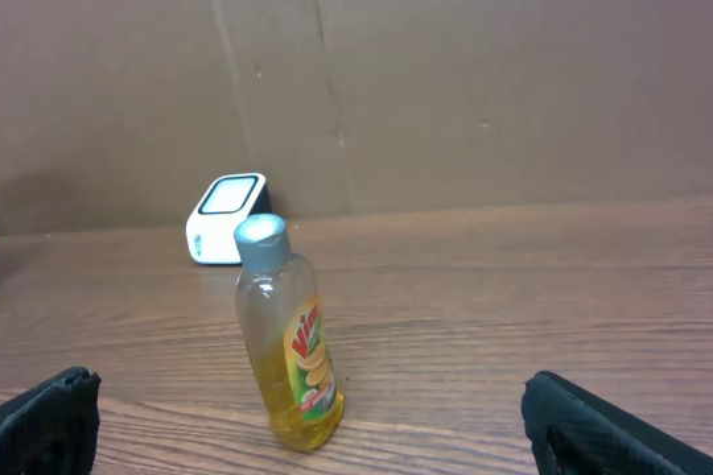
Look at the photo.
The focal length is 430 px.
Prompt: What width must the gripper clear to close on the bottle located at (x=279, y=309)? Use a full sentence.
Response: The real width of the bottle located at (x=279, y=309) is roughly 49 mm.

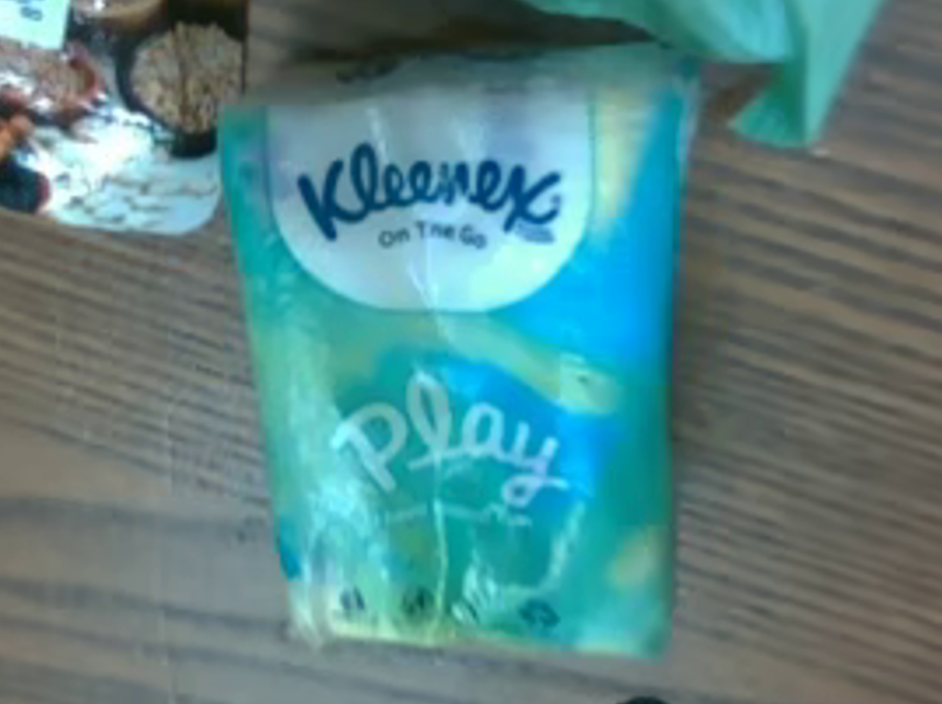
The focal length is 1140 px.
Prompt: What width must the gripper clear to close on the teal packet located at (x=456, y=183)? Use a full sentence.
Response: The real width of the teal packet located at (x=456, y=183) is roughly 49 mm.

